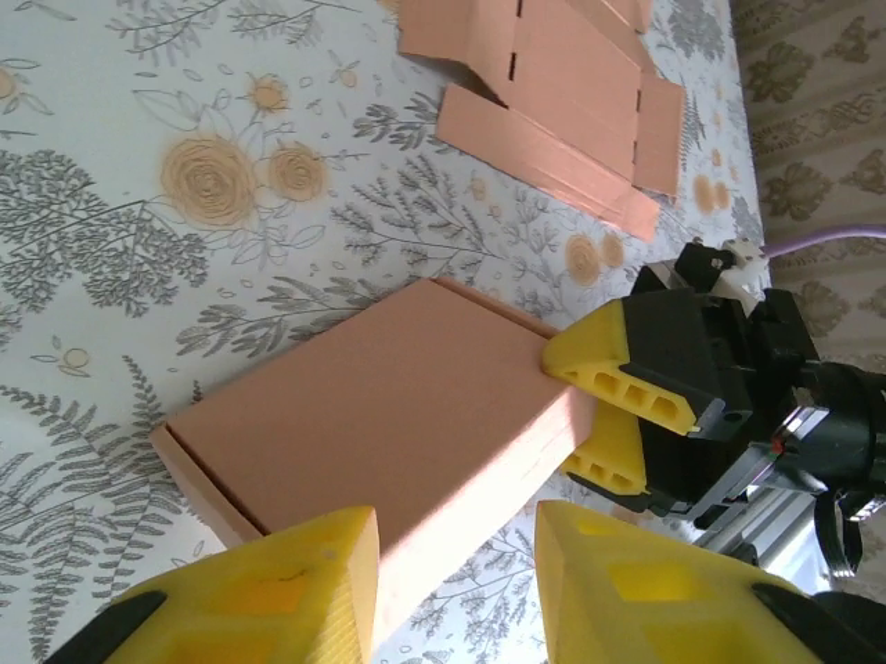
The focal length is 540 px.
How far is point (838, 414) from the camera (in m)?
0.210
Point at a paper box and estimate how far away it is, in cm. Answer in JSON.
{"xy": [388, 429], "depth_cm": 20.1}
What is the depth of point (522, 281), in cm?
35.8
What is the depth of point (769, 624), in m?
0.056
